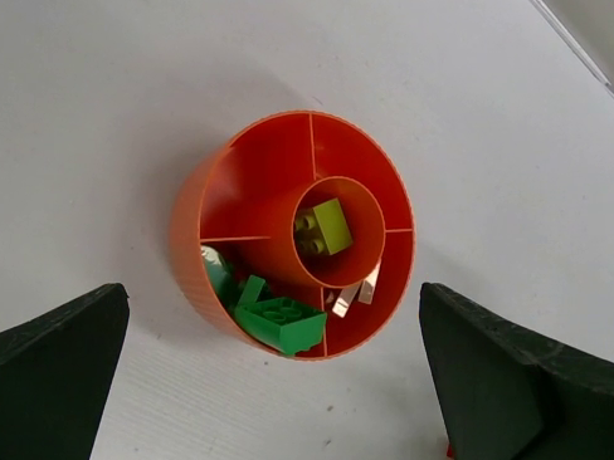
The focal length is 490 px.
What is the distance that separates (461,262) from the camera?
18.96 inches

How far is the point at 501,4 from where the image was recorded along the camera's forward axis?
0.537m

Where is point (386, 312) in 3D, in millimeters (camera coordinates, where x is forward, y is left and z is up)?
(319, -51, -53)

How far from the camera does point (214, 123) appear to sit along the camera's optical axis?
366 mm

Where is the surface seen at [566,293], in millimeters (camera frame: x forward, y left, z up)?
(558, -292, -72)

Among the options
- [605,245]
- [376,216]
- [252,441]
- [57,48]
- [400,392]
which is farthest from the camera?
[605,245]

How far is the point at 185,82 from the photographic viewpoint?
14.08 inches

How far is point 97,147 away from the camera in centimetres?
32.5

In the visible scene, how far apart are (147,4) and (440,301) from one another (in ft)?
1.044

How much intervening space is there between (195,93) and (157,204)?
0.087 metres

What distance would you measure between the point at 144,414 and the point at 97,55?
0.245 m

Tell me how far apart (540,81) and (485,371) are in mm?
547

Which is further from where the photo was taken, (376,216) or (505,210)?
(505,210)

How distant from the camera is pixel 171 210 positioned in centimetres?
34.5

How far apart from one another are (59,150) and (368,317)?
0.227m

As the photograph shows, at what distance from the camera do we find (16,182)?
29.9 cm

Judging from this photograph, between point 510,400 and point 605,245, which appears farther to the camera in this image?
point 605,245

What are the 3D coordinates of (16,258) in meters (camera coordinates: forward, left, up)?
(0.296, 0.180, -0.018)

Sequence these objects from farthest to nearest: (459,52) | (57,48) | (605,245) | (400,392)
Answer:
(605,245)
(459,52)
(400,392)
(57,48)

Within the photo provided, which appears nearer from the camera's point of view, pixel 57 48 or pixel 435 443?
pixel 57 48

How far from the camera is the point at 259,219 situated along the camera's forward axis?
29.3 centimetres

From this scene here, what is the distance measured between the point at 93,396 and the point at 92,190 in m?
0.228

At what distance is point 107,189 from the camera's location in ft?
1.069
